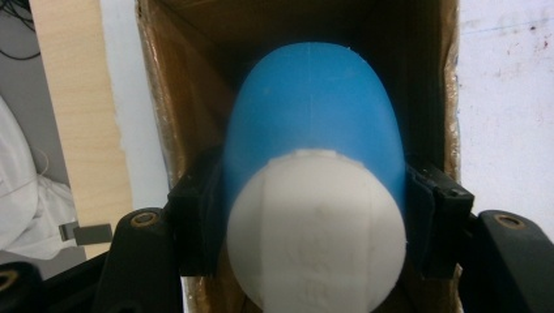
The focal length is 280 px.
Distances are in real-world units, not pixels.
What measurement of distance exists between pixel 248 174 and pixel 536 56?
28.2 centimetres

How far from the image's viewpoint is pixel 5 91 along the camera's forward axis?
102.7cm

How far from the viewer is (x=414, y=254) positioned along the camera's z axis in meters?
0.082

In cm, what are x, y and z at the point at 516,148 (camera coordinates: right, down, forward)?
(20.5, -0.8, 24.1)

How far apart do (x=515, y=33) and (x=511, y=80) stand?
1.47 inches

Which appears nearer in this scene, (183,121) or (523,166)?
(183,121)

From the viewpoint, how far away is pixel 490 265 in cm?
6.1

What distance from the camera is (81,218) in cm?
31.6

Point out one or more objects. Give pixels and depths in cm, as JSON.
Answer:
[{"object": "white cap", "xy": [314, 196], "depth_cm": 6.2}]

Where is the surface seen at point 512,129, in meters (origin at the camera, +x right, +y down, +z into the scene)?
(0.200, -0.023, 0.239)

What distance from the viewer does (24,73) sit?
1012 mm

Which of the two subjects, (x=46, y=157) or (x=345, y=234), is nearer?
(x=345, y=234)

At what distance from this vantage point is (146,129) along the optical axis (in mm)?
277

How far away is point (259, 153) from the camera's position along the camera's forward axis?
0.248 ft

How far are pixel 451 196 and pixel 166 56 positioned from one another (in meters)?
0.101

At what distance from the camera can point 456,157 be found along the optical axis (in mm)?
81

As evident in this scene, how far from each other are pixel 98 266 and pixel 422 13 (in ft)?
0.408

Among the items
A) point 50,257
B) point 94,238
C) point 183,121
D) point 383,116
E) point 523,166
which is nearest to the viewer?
point 383,116
